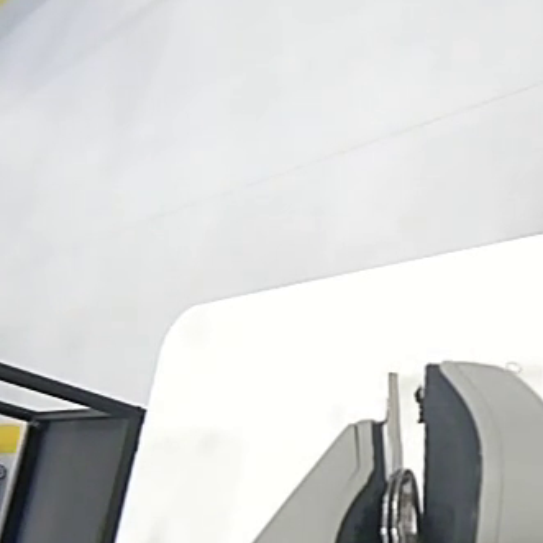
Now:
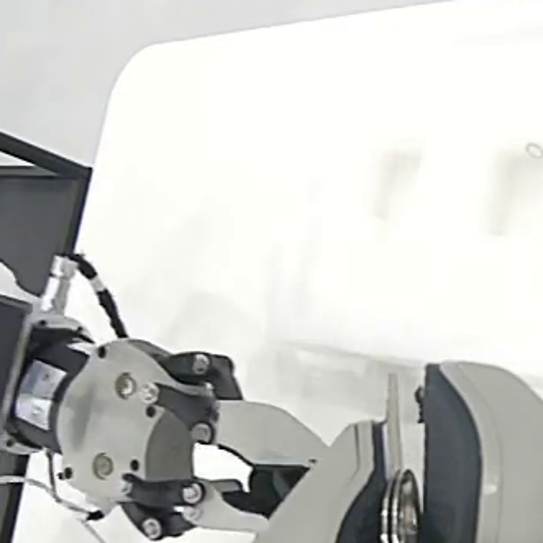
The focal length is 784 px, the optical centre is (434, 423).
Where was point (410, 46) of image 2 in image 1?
[409, 293]
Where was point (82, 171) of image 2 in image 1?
[135, 411]
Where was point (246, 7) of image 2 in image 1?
[272, 258]
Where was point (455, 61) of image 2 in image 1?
[445, 302]
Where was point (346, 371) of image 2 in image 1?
out of view
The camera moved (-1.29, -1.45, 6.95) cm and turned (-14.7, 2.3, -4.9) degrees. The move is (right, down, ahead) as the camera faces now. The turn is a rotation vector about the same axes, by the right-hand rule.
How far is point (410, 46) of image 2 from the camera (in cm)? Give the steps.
Match in image 1: (409, 293)
Lens distortion: too large to triangulate
Depth ≈ 46.8 cm
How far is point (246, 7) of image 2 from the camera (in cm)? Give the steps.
Match in image 1: (272, 258)
Lens distortion: too large to triangulate
Depth ≈ 141.7 cm
